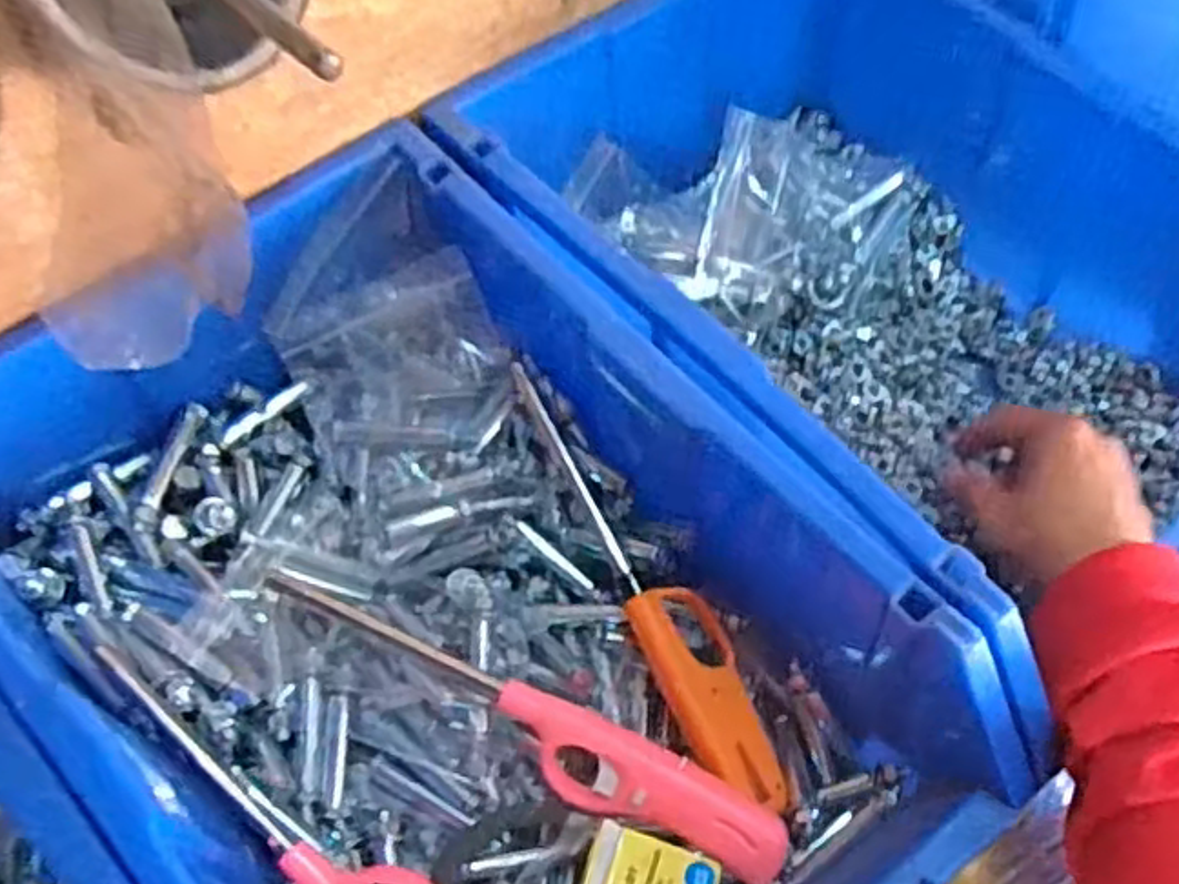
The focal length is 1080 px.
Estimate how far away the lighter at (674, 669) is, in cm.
54.3
